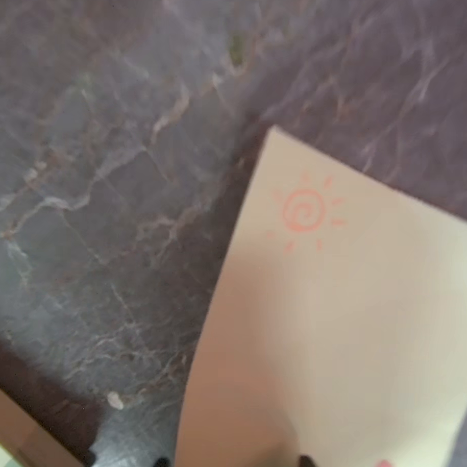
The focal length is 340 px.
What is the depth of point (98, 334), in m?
0.098
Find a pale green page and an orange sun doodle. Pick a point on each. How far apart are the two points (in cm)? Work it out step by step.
Pale green page: pixel (368, 300), depth ≈ 10.0 cm
Orange sun doodle: pixel (307, 217), depth ≈ 9.7 cm
Offset in the image plane ≈ 2.9 cm
Depth offset = 10.0 − 9.7 = 0.3 cm
Total distance = √(offset in the image plane² + depth offset²) = √(2.9² + 0.3²) = 2.9 cm
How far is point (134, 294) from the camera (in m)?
0.098
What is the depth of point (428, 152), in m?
0.100
